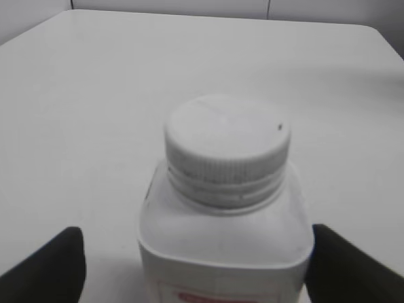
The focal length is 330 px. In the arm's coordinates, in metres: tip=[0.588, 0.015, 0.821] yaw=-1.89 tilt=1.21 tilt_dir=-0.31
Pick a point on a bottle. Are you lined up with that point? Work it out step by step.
Bottle: at (224, 238)
Spot straight below the gripper: (194, 250)
Gap right in the image ≈ 0.009 m
Gap up in the image ≈ -0.009 m, after correcting for the viewing angle (in raw pixels, the point is above the landing spot)
Image right, in the arm's axes = (cos(yaw), sin(yaw)) = (cos(-1.89), sin(-1.89)) = (-0.314, -0.949)
Image up, in the arm's axes = (-sin(yaw), cos(yaw)) = (0.949, -0.314)
Move = gap right × image right + gap up × image up = 0.009 × (-0.314, -0.949) + (-0.009) × (0.949, -0.314) = (-0.011, -0.006) m
Target = tip + move = (0.588, 0.015) + (-0.011, -0.006) = (0.577, 0.009) m
Distance to move = √((-0.011)² + (-0.006)²) = 0.013 m
Lined up (within 0.02 m)? 0.013 < 0.02, so yes
